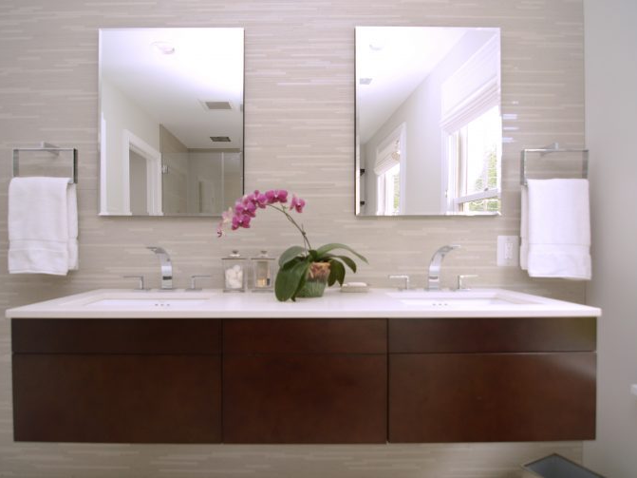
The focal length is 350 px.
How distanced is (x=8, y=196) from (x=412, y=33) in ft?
6.67

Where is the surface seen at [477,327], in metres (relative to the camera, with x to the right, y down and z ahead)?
(0.51, 0.29, 1.16)

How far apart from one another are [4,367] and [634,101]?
297 centimetres

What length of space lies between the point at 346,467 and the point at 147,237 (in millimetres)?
1411

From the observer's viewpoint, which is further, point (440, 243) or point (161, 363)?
point (440, 243)

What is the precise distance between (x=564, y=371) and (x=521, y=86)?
127 centimetres

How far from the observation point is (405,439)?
3.74 ft

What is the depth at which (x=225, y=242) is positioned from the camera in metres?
1.63

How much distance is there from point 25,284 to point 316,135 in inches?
60.6

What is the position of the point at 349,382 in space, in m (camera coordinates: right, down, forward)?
(0.10, 0.46, 1.13)

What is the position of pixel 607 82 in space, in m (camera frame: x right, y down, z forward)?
(1.25, -0.68, 1.59)

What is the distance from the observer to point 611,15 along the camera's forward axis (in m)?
1.56

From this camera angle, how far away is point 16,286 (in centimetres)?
157

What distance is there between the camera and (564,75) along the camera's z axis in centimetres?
171

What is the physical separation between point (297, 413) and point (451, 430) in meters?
0.50

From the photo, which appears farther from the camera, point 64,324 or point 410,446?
point 410,446

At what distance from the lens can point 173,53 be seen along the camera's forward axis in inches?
62.8

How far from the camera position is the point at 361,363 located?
3.72 feet

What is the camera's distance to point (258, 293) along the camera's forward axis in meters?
1.51

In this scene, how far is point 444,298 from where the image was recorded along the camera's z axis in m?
1.56
